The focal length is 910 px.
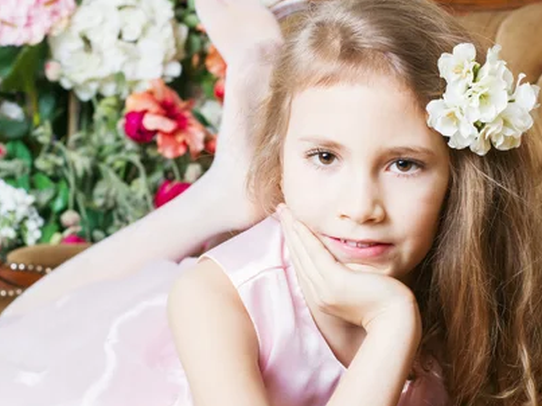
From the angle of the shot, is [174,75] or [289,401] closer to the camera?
[289,401]

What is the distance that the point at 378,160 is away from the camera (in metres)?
1.17

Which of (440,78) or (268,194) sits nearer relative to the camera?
(440,78)

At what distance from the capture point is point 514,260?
1386 millimetres

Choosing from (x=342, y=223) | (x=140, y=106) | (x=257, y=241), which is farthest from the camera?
(x=140, y=106)

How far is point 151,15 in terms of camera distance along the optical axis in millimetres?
2584

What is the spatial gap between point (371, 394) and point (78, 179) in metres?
1.74

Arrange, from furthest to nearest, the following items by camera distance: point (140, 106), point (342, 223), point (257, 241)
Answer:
point (140, 106) → point (257, 241) → point (342, 223)

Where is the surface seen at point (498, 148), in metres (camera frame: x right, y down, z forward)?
(0.32, -0.08, 1.25)

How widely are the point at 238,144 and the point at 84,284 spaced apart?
43 cm

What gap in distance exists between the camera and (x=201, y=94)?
295cm

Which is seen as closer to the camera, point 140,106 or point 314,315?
point 314,315

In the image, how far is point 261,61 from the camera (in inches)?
73.5

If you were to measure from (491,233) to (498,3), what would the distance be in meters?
0.96

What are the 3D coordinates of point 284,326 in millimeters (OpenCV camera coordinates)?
(20, 180, 1331)

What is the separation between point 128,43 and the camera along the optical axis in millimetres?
2581

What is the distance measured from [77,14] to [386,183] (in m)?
1.62

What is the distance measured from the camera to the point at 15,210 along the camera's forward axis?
2.55m

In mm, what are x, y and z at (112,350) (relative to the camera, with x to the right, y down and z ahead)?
(-269, 250, 1548)

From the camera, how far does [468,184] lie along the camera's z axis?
1.28 metres

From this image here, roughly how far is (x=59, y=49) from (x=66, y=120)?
0.33 meters

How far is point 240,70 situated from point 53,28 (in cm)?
84

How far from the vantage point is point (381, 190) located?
1177mm
